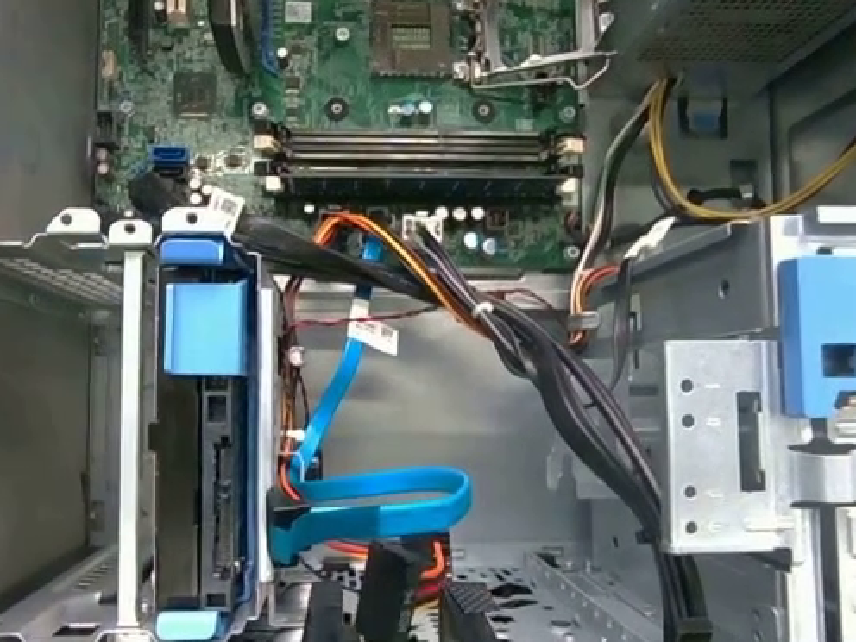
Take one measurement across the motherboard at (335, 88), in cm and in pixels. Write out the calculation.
Real span: about 24.2 cm
Edges: (101, 76), (578, 101)
Apparent span = sqrt((578 - 101)^2 + (101 - 76)^2) = 478 px
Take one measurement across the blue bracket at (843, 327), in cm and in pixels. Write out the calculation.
Real span: about 3.8 cm
Edges: (843, 258), (843, 394)
Apparent span = 394 - 258 = 136 px
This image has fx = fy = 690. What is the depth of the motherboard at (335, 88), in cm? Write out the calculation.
Distance from the camera = focal length * real span / apparent span = 690 * 24.2 / 478 = 34.9 cm
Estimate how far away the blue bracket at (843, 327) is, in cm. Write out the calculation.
Distance from the camera = focal length * real span / apparent span = 690 * 3.8 / 136 = 19.3 cm
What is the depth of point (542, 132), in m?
0.344
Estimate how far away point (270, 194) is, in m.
0.340
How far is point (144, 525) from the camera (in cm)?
19.9
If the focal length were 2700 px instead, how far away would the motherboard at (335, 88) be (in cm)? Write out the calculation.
Distance from the camera = focal length * real span / apparent span = 2700 * 24.2 / 478 = 136.7 cm
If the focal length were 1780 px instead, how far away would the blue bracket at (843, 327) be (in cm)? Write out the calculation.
Distance from the camera = focal length * real span / apparent span = 1780 * 3.8 / 136 = 49.7 cm
